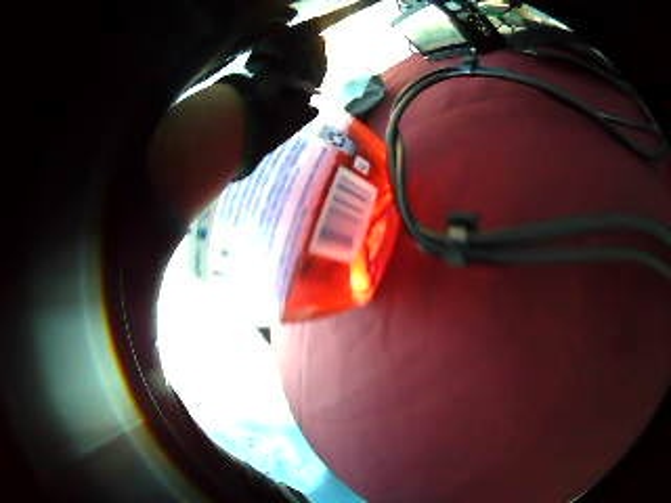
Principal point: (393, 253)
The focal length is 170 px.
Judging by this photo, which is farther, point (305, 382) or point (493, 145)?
point (305, 382)

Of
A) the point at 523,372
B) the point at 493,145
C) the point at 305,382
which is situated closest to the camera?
the point at 523,372

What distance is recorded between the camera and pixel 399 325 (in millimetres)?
87

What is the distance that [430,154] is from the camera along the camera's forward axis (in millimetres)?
99

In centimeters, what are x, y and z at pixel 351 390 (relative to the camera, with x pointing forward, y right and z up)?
(9.8, -3.1, -10.2)

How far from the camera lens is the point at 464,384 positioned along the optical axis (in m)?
0.056

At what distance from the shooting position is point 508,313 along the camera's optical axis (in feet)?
0.177

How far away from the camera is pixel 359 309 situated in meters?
0.112

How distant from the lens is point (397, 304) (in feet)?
0.301

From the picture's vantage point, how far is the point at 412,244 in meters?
0.095

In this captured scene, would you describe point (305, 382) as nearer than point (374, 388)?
No

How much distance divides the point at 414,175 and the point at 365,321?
0.332ft

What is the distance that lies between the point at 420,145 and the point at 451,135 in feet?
0.082

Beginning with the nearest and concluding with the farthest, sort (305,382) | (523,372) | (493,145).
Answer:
(523,372) → (493,145) → (305,382)

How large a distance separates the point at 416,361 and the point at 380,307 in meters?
0.039

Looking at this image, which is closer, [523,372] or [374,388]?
[523,372]

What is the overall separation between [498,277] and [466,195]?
42mm

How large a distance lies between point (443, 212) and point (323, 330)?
0.136m

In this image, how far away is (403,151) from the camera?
0.078 meters

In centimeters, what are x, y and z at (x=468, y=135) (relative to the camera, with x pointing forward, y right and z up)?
(8.2, 4.6, 7.3)

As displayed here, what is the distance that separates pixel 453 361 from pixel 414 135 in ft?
0.498

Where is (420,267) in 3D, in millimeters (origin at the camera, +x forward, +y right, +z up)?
(87, 14, -7)

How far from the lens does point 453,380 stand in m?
0.059
